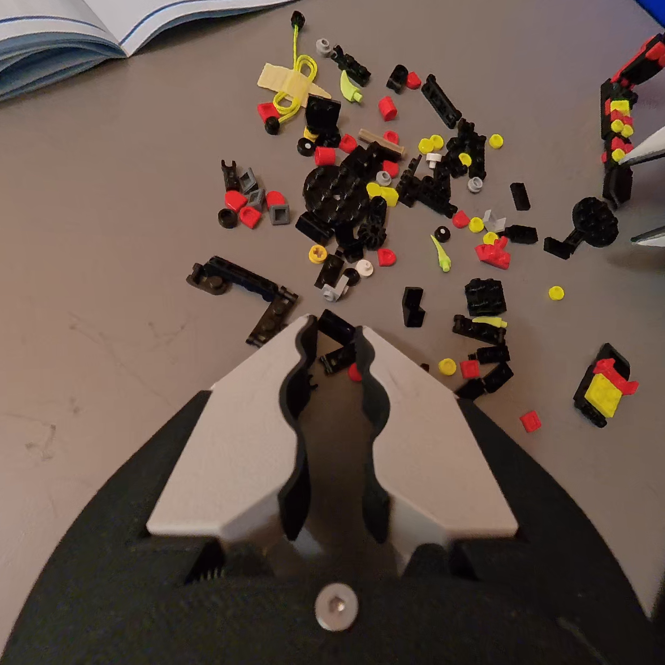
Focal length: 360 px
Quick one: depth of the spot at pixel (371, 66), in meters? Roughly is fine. About 0.21 m
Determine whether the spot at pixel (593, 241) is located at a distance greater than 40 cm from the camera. No
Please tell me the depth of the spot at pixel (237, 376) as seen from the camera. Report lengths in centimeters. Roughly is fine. About 10 cm
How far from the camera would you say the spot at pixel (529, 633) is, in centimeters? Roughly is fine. About 4 cm
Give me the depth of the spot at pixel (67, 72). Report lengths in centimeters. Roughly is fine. About 16 cm
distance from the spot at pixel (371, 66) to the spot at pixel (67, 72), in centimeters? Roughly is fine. About 14 cm
